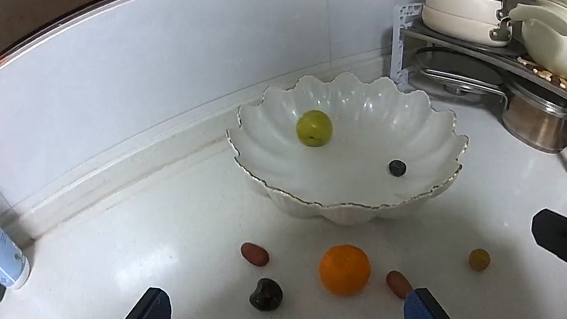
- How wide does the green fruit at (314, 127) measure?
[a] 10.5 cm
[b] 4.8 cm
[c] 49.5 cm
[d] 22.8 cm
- b
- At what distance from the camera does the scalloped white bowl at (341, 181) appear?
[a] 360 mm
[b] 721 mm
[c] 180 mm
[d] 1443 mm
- a
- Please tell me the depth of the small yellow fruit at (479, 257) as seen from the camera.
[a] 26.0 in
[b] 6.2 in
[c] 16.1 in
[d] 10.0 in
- d
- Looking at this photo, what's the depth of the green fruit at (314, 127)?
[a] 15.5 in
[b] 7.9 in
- a
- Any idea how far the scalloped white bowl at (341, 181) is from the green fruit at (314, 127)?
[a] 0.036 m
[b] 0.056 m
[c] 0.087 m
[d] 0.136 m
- c
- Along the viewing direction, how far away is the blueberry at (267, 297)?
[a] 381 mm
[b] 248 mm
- b
